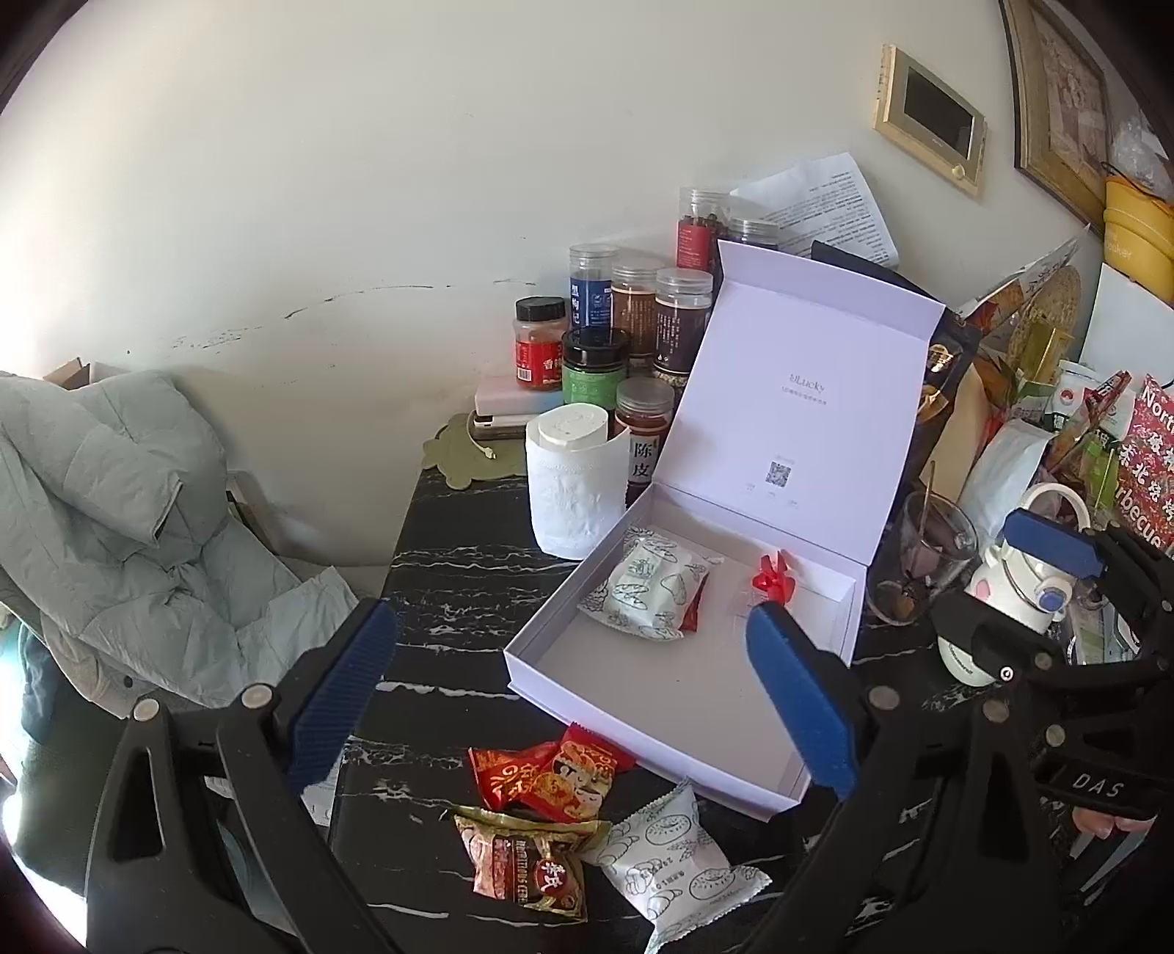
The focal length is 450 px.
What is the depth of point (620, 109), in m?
0.396
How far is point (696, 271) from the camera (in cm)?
42.5
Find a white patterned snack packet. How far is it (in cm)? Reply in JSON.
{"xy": [650, 591], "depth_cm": 33.6}
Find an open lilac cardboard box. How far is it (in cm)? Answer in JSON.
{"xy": [734, 742], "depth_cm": 27.3}
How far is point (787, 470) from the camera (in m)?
0.371
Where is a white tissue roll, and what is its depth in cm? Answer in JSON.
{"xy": [573, 483], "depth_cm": 37.0}
